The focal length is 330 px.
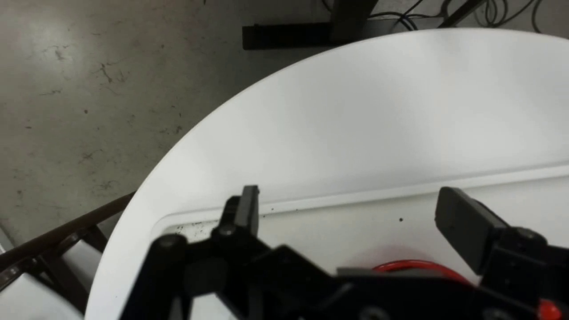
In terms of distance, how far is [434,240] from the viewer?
0.379m

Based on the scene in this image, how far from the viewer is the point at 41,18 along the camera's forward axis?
1.176m

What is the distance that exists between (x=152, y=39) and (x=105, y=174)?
52.6 cm

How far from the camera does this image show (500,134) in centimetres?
36.0

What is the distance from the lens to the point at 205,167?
15.67 inches

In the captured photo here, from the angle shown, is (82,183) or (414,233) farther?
(82,183)

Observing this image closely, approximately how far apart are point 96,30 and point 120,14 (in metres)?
0.106

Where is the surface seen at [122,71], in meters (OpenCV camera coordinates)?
(-0.576, -0.316, 1.169)

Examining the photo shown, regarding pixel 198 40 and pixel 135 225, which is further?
pixel 198 40

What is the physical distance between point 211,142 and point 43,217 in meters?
1.256

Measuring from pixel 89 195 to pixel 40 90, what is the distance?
0.429 meters

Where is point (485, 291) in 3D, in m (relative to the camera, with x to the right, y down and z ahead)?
(0.049, 0.032, 0.080)

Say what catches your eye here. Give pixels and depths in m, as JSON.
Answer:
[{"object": "red bowl", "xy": [416, 265], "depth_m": 0.323}]

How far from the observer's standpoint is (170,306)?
8.3 centimetres

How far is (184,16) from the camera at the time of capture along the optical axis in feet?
3.690

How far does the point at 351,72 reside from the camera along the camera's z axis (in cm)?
36.6

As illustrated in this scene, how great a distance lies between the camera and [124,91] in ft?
3.858
